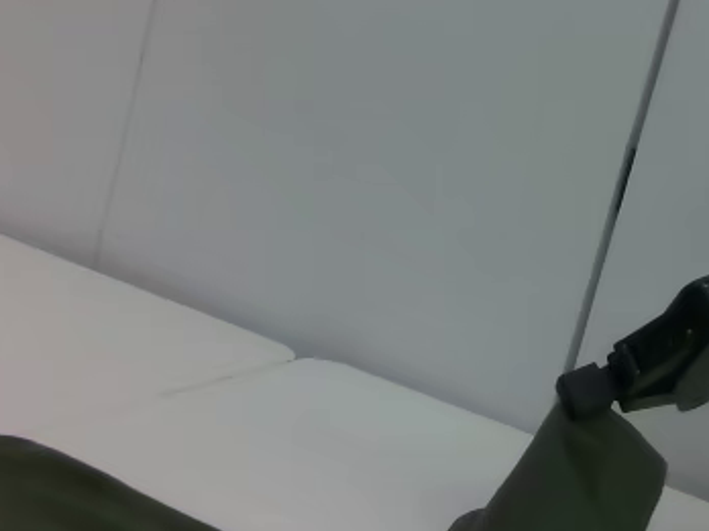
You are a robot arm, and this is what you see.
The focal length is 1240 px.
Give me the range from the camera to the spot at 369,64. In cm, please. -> ~87.8 centimeters.
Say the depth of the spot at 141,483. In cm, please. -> ~59.9 centimeters.
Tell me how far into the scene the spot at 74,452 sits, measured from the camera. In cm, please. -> ~61.5 centimeters.
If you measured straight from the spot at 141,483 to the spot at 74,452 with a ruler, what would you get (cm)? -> ~4.0 centimeters.
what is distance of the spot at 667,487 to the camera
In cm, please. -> ~80.4 centimeters.
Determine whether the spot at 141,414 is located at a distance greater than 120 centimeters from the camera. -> No.
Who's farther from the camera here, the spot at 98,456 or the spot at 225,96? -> The spot at 225,96.
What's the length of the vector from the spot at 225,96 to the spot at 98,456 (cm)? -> ~38.1 centimeters.
